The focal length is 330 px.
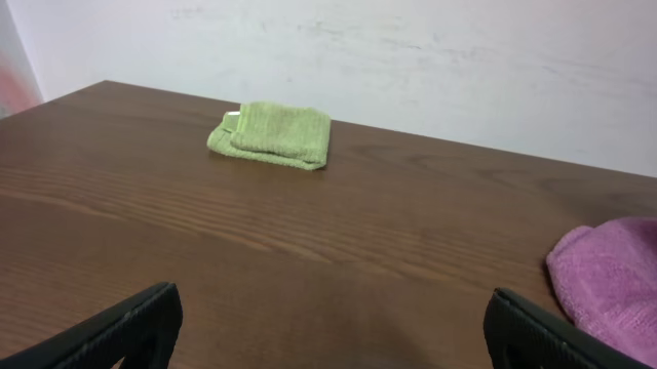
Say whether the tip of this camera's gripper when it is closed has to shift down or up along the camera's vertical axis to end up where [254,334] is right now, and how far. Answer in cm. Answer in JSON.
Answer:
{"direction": "down", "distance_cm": 8.2}

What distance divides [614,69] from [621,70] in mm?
11

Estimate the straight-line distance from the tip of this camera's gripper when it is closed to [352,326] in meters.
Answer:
0.20

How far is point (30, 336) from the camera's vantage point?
9.23 inches

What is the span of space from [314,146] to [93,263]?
286 millimetres

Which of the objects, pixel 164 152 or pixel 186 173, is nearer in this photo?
pixel 186 173

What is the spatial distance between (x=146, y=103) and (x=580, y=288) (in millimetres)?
685

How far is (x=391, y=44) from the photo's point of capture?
55.8 cm

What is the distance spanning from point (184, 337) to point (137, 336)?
20.1cm

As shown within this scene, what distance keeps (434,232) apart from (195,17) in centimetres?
53.6

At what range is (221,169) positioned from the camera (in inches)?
17.37

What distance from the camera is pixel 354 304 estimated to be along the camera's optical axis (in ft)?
0.95

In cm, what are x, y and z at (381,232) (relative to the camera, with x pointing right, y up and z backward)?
(5.6, -5.3, -37.5)

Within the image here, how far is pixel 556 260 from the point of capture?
13.79 inches

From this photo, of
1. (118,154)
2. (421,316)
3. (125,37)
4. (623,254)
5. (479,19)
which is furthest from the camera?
(125,37)

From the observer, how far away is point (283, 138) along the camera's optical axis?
0.48 m

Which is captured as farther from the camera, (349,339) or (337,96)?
(337,96)

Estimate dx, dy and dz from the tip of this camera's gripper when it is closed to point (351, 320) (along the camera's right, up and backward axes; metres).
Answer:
(0.018, -0.079, -0.181)

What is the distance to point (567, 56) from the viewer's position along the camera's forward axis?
529 millimetres

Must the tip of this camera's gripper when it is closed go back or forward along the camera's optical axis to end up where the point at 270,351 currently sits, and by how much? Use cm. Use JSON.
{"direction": "forward", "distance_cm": 15.2}

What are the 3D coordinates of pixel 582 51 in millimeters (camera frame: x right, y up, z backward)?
(397, 211, -522)

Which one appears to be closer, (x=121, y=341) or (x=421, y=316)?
(x=121, y=341)

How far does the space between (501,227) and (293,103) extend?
0.42 m

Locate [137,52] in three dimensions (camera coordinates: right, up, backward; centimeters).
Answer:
(-36.8, 25.0, -62.6)

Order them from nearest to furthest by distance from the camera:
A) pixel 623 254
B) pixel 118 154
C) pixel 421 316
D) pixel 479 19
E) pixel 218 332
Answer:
pixel 218 332
pixel 421 316
pixel 623 254
pixel 118 154
pixel 479 19

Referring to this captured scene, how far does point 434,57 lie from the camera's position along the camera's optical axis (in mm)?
558

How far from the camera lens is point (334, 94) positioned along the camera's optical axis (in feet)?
2.02
